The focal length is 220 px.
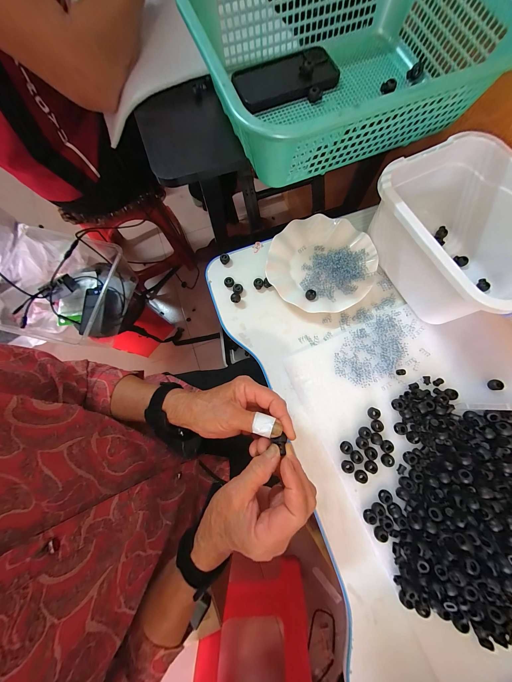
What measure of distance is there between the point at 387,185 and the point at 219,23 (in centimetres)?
33.4

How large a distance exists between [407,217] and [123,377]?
457 millimetres

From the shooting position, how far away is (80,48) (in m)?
0.330

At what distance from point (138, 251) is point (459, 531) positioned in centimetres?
144.2

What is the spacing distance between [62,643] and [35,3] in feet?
2.289

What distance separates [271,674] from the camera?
0.766 meters

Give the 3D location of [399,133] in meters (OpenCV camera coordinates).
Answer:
(0.201, -0.290, 0.312)

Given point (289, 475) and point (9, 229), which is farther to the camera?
point (9, 229)

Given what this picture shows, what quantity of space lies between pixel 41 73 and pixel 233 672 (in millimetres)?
1667

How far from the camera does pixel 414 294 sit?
0.378 m

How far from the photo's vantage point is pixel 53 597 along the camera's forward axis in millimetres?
172

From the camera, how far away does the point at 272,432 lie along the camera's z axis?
9.52 inches

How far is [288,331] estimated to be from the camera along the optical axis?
0.391 metres

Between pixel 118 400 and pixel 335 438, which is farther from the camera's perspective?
pixel 335 438

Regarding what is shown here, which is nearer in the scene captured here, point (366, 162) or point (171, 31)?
point (171, 31)

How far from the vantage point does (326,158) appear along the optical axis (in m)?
0.302

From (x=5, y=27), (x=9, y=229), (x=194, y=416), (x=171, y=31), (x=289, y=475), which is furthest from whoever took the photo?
(x=9, y=229)

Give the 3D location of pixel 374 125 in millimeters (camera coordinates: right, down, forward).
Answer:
(147, -268, 277)

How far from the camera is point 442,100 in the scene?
28.1 centimetres

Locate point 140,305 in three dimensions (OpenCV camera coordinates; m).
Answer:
(-0.393, -0.122, 0.758)

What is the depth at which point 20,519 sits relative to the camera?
0.177 meters

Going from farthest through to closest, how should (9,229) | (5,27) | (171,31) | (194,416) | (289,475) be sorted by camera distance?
(9,229) → (171,31) → (5,27) → (194,416) → (289,475)

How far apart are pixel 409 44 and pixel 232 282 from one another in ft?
1.611
